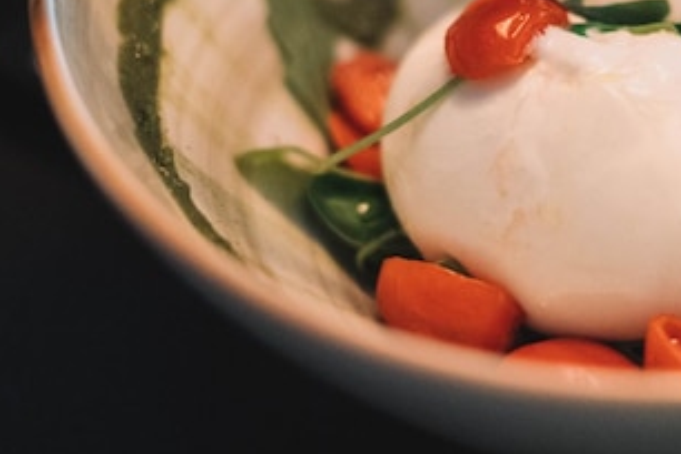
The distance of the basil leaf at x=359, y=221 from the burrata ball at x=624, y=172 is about 5.8 cm.
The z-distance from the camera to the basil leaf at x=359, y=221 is 39.0 cm.
